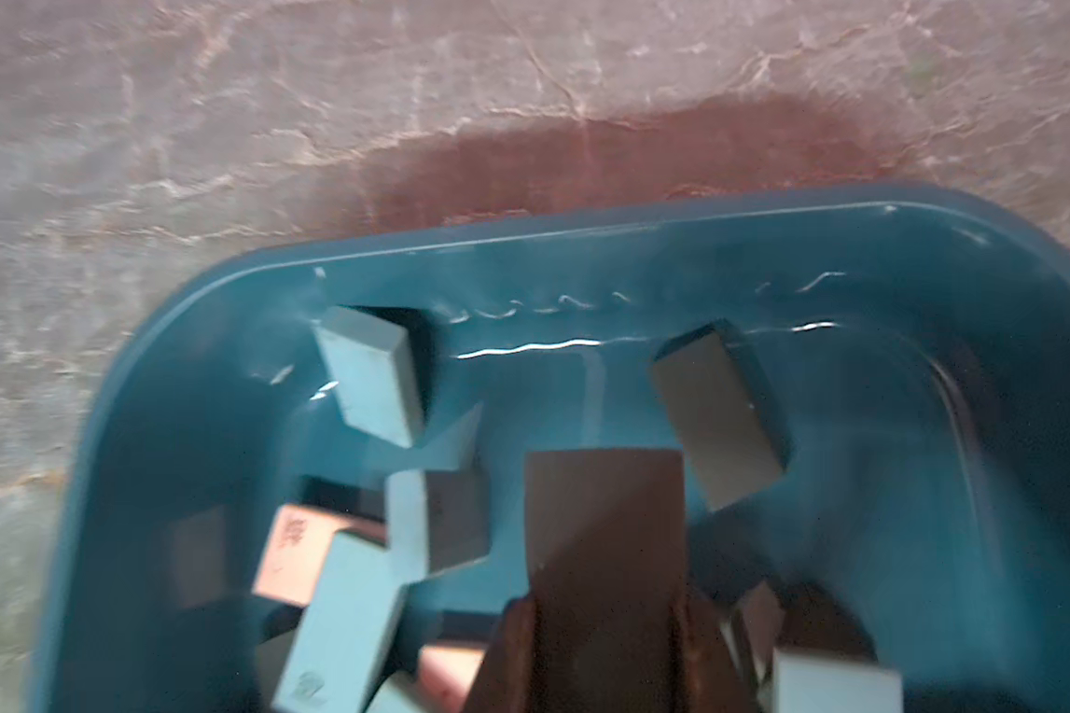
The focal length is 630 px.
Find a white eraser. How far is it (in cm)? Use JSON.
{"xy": [365, 347], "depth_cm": 17.5}
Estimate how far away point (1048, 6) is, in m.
0.221
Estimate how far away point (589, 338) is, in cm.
20.4
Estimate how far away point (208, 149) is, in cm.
25.4
